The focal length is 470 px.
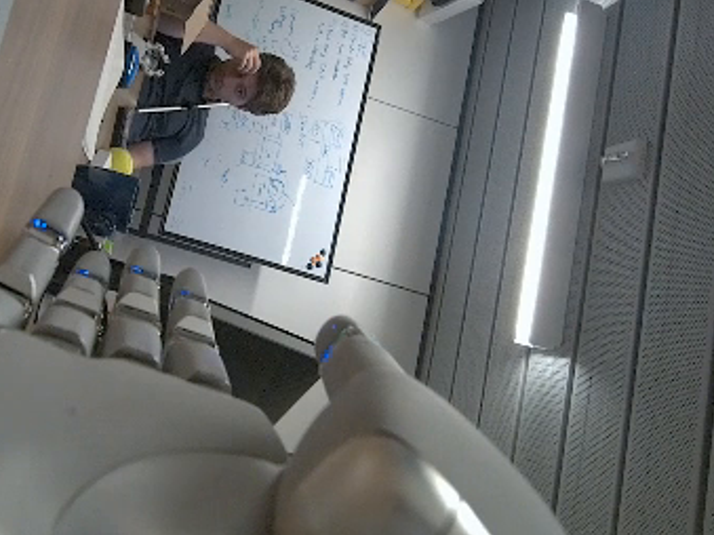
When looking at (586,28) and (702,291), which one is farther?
(586,28)

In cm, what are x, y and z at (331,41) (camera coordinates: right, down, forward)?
(-13.0, -98.3, 221.5)

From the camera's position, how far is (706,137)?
168.7 cm

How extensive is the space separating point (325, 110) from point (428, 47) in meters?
0.831

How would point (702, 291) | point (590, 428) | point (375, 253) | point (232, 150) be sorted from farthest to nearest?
point (375, 253) > point (232, 150) > point (590, 428) > point (702, 291)

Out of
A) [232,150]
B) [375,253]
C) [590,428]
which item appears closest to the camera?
[590,428]

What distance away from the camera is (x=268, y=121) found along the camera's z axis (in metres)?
2.070

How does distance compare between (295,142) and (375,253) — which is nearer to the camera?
(295,142)

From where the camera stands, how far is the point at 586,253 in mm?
1932

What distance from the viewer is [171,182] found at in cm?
185.5

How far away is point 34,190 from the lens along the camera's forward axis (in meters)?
0.315

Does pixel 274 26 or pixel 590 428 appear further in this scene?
pixel 274 26

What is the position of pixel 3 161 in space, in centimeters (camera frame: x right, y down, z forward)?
(-21.7, -6.1, 24.2)

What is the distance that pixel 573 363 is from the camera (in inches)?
73.69

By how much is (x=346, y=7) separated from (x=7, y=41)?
244.2 cm

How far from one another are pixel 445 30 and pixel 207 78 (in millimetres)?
1646

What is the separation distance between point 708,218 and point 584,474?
2.562 ft

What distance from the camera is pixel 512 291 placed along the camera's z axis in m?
2.190

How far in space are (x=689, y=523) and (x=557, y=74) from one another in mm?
1411

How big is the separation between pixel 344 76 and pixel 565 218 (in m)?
1.057

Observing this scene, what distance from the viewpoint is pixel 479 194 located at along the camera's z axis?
252.3 cm

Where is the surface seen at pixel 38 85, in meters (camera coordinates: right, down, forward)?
(-0.216, -0.117, 0.272)

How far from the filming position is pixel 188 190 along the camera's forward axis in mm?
1889
